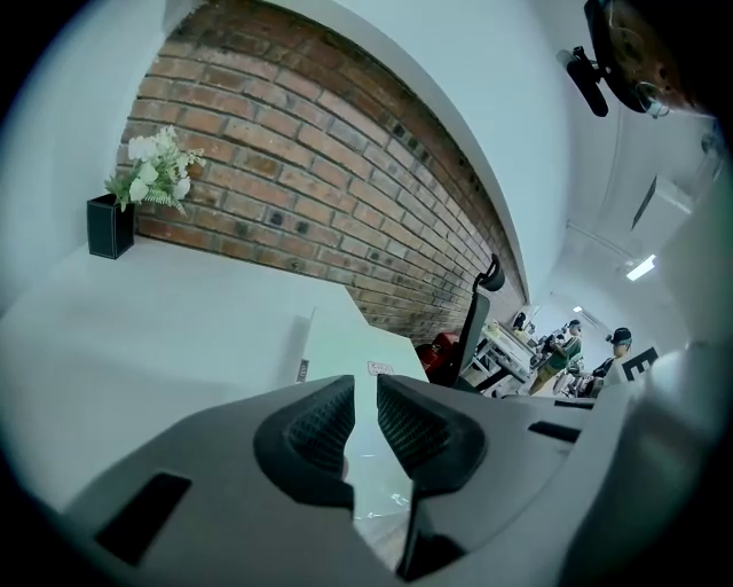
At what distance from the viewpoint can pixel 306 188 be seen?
1.449 feet

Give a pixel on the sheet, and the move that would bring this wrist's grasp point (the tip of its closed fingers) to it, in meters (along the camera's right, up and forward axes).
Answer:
(343, 344), offset (-0.055, -0.046, 0.196)

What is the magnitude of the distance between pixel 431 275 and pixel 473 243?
15.03 inches

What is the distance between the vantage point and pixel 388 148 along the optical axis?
18.63 inches

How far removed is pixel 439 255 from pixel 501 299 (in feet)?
6.15

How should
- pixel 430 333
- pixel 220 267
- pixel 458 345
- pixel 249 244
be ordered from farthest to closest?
pixel 430 333 > pixel 458 345 > pixel 249 244 > pixel 220 267

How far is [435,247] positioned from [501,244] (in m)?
0.84

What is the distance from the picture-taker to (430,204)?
2.206 ft

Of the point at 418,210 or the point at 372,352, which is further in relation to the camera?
the point at 418,210

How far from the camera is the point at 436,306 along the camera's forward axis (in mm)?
1180

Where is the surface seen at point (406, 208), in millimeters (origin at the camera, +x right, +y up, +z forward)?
(144, 322, 631)

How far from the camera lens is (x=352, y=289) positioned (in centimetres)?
72.8

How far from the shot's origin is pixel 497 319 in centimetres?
262.8

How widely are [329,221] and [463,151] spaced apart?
601mm

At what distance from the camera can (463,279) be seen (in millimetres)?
1159

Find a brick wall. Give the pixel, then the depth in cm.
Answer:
(298, 173), 40.8 cm

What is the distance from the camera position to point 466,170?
65.3 centimetres

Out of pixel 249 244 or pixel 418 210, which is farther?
pixel 418 210

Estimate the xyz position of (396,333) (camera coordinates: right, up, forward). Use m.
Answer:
(0.182, -0.280, 1.107)
